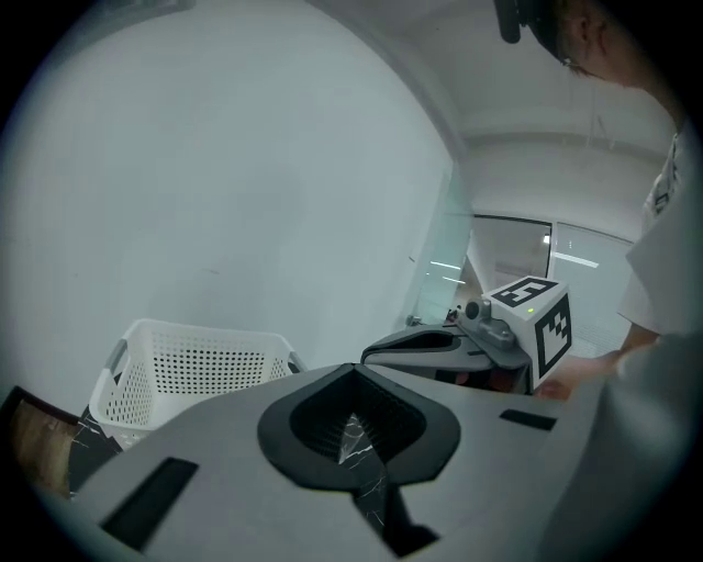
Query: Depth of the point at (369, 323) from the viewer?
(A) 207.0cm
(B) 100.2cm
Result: (B)
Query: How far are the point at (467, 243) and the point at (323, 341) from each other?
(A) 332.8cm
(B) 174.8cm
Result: (B)
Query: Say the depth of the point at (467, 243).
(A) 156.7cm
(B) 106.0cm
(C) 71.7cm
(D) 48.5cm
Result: (A)
